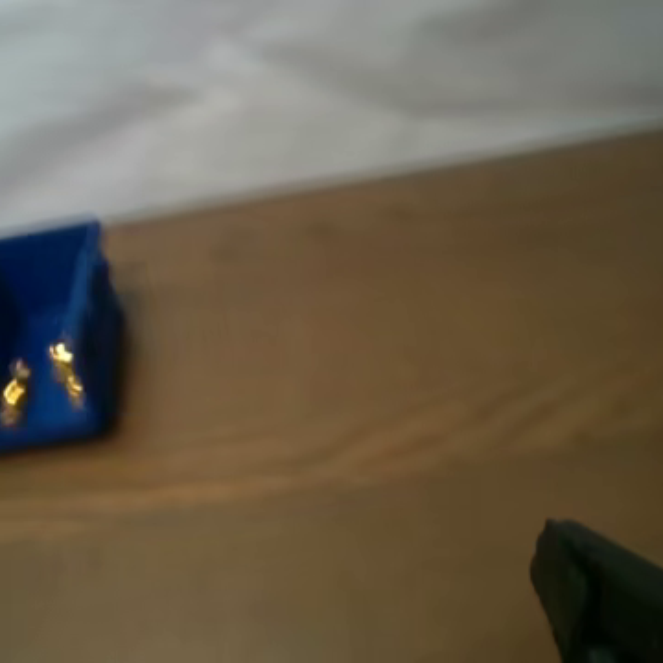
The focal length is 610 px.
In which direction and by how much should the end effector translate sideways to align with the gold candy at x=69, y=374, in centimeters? left by 12.3 cm
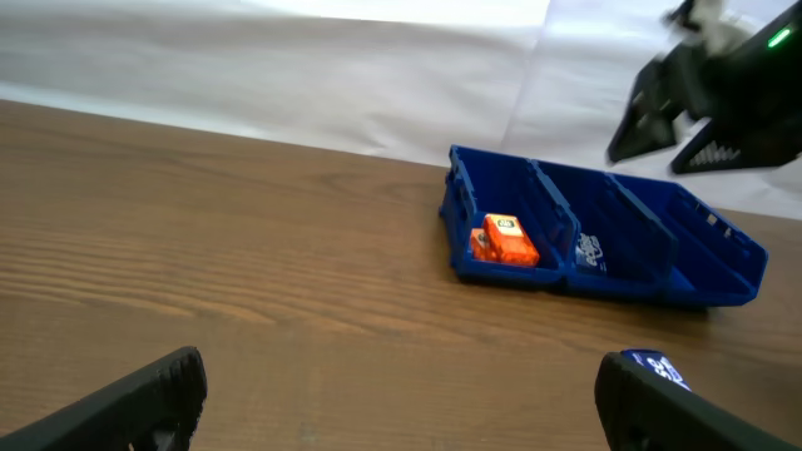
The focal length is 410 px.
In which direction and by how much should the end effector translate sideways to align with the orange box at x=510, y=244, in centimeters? right by 9.4 cm
